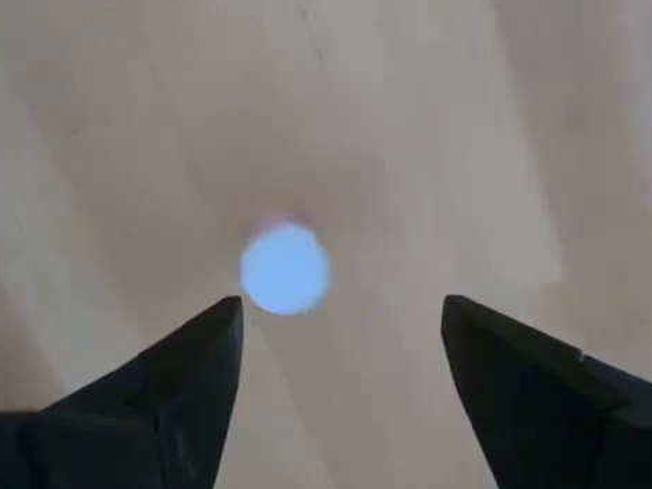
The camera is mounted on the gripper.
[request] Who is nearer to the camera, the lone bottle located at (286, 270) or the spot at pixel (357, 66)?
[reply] the lone bottle located at (286, 270)
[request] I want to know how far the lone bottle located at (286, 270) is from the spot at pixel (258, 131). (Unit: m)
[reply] 0.074 m
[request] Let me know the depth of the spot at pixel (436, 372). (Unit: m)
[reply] 0.217 m
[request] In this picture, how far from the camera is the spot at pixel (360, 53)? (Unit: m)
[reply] 0.180 m
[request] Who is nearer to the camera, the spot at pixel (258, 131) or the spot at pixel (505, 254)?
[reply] the spot at pixel (258, 131)
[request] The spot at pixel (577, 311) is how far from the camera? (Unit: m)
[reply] 0.220 m
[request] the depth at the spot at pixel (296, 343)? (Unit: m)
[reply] 0.204 m
